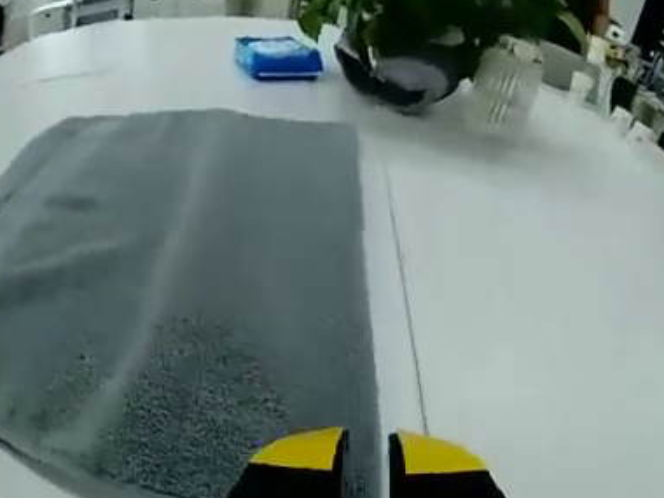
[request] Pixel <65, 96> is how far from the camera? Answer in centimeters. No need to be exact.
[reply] 41cm, roughly.
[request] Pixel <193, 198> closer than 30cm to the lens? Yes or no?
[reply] Yes.
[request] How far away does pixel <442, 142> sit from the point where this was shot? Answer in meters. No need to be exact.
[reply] It's about 0.41m away.
